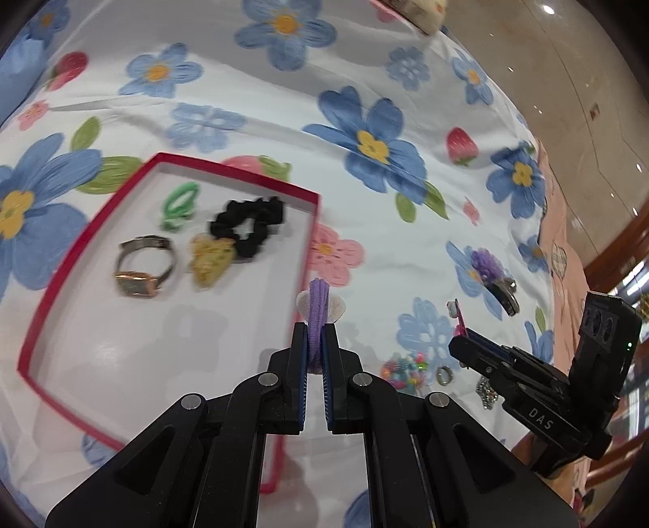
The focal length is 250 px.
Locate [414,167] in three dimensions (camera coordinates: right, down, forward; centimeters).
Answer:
(21.9, -21.3, 47.7)

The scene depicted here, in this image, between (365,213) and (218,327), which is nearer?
(218,327)

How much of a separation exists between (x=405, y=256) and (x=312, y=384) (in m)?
0.210

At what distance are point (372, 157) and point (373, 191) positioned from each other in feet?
0.340

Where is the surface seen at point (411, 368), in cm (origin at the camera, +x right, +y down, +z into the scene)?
(10.2, 10.4, 22.9)

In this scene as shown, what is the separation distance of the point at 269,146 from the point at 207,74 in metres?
0.192

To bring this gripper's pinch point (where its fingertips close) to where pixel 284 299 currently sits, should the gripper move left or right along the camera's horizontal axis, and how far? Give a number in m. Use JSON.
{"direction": "left", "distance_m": 0.025}

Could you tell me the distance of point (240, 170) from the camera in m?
0.264

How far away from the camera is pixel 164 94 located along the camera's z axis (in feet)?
0.901

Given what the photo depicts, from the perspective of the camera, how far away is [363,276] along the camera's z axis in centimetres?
27.1

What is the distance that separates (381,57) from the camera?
1.179 feet

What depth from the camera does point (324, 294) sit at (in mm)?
130

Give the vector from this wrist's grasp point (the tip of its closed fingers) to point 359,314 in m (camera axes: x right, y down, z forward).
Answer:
(0.047, 0.012, 0.112)

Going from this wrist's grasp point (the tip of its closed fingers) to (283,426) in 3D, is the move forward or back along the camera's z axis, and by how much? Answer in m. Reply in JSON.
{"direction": "back", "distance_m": 0.067}

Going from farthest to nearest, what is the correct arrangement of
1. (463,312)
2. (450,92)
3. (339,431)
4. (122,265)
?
(450,92)
(463,312)
(122,265)
(339,431)

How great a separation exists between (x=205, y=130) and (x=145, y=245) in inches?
7.79

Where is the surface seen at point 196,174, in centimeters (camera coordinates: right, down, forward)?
(-13.9, -11.2, 26.4)

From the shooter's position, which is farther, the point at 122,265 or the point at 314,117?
the point at 314,117

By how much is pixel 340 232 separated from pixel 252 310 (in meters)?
0.145

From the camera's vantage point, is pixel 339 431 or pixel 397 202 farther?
pixel 397 202

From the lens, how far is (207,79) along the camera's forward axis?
0.993 feet

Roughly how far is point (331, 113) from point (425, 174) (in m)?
0.244

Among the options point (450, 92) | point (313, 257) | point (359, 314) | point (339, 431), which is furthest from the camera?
point (450, 92)

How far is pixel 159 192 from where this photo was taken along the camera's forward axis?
0.235m

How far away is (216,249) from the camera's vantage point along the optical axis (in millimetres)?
199

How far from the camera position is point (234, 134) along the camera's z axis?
0.311 m

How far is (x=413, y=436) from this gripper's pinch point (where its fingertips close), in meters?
0.078
